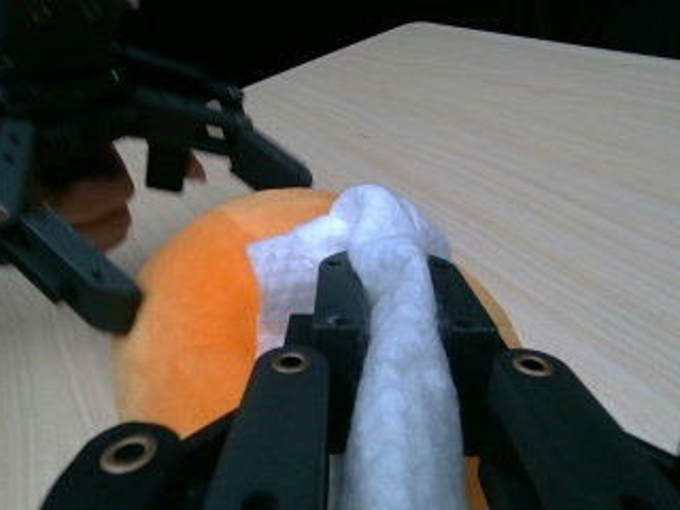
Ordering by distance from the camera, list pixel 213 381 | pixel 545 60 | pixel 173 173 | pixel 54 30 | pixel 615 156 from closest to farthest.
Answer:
pixel 213 381
pixel 54 30
pixel 173 173
pixel 615 156
pixel 545 60

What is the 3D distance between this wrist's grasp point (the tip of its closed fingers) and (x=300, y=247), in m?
0.020

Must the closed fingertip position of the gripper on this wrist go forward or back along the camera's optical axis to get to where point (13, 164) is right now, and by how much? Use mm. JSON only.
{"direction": "forward", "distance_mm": 37}

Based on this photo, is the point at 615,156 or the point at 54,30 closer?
the point at 54,30

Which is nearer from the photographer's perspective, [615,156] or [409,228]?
[409,228]

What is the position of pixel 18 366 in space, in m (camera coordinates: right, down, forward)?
(-0.180, 0.062, 0.256)

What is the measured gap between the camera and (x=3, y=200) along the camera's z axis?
0.441 ft

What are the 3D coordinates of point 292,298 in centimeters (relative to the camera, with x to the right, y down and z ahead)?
(-1.1, 1.0, 10.9)

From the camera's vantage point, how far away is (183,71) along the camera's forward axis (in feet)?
0.731

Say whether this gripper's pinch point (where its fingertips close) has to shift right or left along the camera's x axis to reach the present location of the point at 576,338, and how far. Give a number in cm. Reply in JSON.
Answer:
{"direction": "right", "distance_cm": 9.8}

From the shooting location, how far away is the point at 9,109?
0.162m

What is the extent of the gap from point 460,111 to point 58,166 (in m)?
0.320

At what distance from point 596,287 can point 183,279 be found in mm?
198

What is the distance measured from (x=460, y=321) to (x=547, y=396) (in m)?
0.020

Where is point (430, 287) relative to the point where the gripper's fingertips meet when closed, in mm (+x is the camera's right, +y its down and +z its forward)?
(9, 0, -24)

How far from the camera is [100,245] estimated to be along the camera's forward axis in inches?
8.31

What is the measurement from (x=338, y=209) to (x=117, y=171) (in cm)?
12.6

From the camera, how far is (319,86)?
50.8 centimetres

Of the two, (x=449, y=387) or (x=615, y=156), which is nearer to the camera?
(x=449, y=387)

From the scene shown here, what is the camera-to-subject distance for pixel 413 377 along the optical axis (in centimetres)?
7.0

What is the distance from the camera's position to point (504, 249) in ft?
0.851

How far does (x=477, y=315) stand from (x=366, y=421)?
2.8 cm

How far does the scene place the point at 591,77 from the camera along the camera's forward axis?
408mm

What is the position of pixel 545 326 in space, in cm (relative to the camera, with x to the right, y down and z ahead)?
(9.5, 3.3, 21.5)

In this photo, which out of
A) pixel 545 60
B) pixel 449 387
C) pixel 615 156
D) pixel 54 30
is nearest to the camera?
pixel 449 387

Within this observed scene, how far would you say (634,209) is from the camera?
0.873ft

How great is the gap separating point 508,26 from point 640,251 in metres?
1.407
